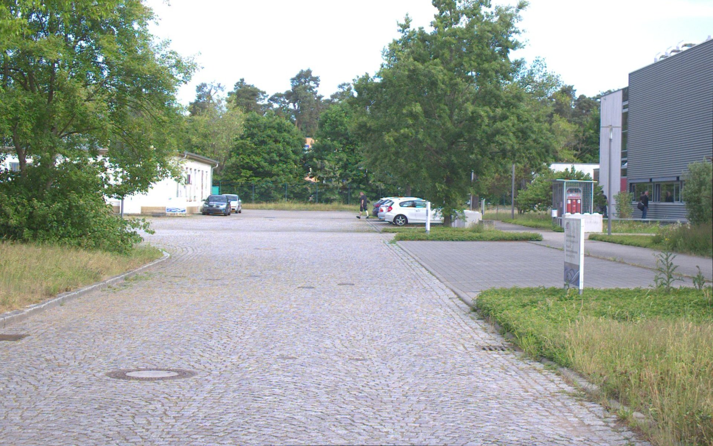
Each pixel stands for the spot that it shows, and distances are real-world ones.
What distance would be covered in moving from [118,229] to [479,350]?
47.1 ft

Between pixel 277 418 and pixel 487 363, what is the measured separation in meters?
3.99

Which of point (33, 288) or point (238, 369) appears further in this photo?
point (33, 288)

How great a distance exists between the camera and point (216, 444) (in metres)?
8.03

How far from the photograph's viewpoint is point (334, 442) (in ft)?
26.6

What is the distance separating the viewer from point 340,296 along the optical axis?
2026 centimetres

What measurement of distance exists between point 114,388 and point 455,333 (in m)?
5.82

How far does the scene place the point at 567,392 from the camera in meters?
10.7

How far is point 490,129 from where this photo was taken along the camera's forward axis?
52.8 m

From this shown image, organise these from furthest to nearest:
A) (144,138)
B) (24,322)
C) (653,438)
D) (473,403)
(144,138) > (24,322) > (473,403) > (653,438)

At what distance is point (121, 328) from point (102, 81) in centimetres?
1147

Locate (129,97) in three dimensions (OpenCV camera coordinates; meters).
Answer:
(-5.01, -2.68, 28.34)

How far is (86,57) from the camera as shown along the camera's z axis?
26.0 m

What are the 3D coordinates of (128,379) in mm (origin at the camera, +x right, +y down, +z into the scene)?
(-1949, 1383, 10999)

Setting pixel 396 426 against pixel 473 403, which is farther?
pixel 473 403

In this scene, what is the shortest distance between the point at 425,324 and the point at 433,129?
3743 centimetres

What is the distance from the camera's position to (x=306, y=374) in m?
11.4

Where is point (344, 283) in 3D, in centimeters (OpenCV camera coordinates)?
(-18, 118, 2342)

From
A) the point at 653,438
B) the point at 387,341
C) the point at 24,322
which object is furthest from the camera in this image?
the point at 24,322

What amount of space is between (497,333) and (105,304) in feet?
19.9

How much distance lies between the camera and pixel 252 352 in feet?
42.8

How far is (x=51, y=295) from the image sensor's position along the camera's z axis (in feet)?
58.6

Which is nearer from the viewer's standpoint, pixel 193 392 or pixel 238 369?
pixel 193 392
